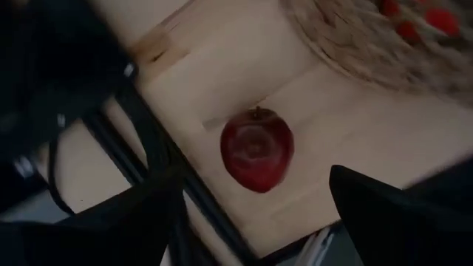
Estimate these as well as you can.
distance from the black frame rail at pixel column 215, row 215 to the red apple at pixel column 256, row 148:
5.0 inches
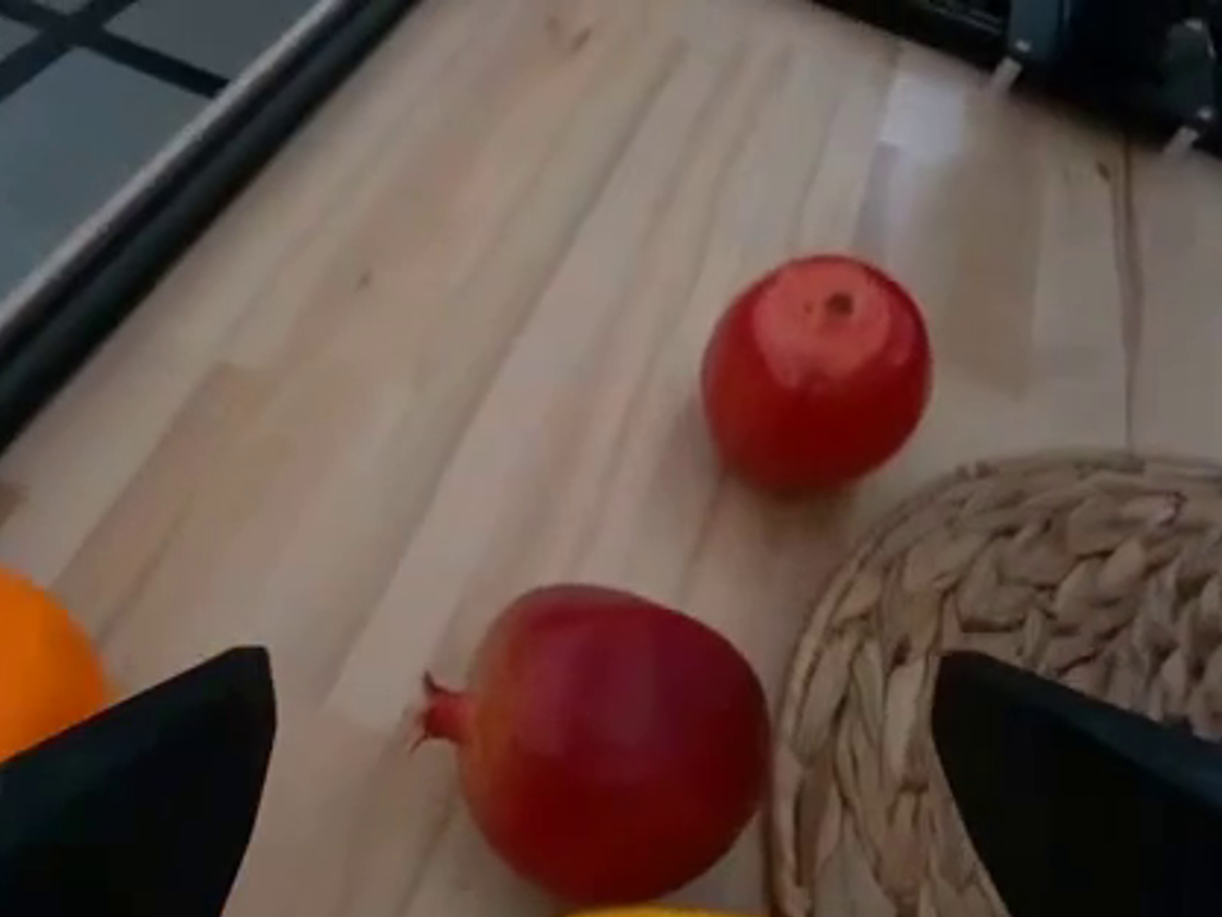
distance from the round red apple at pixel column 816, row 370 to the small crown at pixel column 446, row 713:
6.5 inches
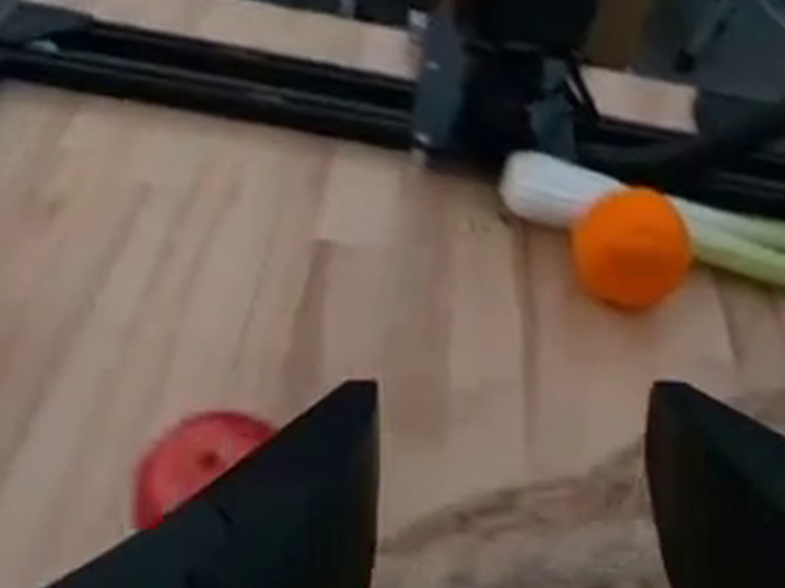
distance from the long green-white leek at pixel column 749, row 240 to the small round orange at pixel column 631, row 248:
4.7 inches
